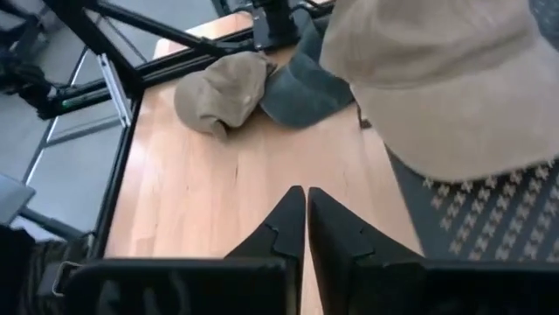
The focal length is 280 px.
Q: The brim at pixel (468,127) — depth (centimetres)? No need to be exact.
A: The brim at pixel (468,127) sits about 21 centimetres away.
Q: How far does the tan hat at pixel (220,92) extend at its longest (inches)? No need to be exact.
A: 7 inches, roughly.
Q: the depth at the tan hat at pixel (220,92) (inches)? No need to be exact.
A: It's 19 inches away.
